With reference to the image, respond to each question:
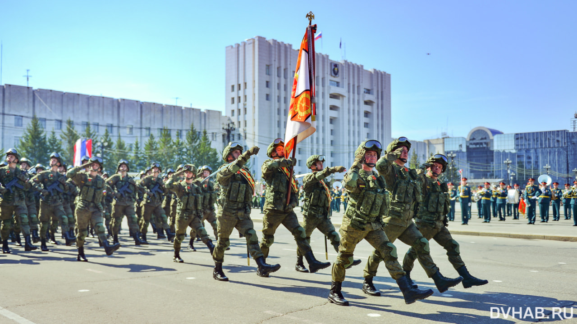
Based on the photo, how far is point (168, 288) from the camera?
7215mm

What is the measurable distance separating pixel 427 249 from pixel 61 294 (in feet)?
17.2

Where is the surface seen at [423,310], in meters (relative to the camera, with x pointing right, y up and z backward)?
(1.70, -1.86, -5.87)

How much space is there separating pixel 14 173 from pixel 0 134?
5502 centimetres

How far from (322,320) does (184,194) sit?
5891mm

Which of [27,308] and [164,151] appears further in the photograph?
[164,151]

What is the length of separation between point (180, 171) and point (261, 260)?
21.1 feet

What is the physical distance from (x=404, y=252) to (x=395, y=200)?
16.8 feet

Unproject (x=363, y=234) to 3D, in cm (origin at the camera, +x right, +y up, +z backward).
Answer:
(96, -93, -601)

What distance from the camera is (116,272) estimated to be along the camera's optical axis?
8734mm

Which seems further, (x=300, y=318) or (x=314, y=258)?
(x=314, y=258)

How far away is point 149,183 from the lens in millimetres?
14484

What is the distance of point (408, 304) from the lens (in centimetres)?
600

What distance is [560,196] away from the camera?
24797 mm

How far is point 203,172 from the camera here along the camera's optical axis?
12445 mm

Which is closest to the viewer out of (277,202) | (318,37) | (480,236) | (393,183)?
(393,183)

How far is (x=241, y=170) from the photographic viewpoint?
804 cm

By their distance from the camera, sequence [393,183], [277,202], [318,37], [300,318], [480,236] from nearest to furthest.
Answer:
[300,318] < [393,183] < [277,202] < [318,37] < [480,236]

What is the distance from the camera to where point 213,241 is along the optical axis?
546 inches

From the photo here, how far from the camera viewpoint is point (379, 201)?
5.87 meters

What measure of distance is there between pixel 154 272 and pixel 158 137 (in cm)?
6448

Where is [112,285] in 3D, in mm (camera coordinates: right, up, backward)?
(-2804, -1983, -7480)

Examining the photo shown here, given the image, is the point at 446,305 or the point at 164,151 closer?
the point at 446,305
